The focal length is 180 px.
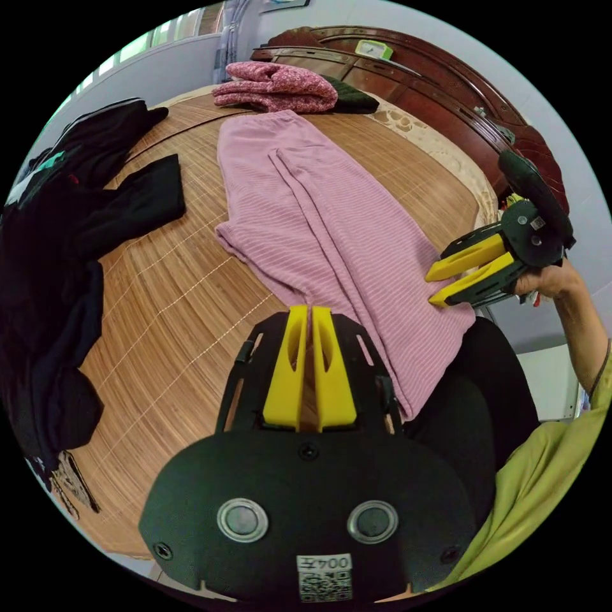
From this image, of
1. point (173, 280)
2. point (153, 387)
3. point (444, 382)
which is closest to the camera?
point (153, 387)

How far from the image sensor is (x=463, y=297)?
0.215m

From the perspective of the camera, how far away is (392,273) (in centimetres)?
25.6

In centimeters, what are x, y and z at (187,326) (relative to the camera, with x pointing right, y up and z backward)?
(-16.1, -1.9, -21.1)

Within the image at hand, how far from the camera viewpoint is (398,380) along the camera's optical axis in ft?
0.680

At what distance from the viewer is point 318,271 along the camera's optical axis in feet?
0.803

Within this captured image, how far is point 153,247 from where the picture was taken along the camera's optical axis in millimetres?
228

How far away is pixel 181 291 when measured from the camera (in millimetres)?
221

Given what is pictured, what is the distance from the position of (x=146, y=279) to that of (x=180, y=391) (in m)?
0.179

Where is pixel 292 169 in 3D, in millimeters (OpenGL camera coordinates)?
(-29, 273, -280)

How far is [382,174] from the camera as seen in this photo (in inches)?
15.10

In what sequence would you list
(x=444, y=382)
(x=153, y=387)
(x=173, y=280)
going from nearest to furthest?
1. (x=153, y=387)
2. (x=173, y=280)
3. (x=444, y=382)

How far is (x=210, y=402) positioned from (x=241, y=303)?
0.445ft

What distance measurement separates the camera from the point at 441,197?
424 mm

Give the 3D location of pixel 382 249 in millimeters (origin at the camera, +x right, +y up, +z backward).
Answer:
(123, 102, -269)

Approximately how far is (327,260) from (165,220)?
297 millimetres

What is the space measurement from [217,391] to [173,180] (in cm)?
41.3

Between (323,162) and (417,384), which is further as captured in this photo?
(323,162)

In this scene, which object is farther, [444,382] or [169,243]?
[444,382]

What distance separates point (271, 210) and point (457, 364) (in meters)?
0.474

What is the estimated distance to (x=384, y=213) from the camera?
29.9 centimetres

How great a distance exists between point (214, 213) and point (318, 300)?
9.43 inches

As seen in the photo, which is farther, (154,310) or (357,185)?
(357,185)
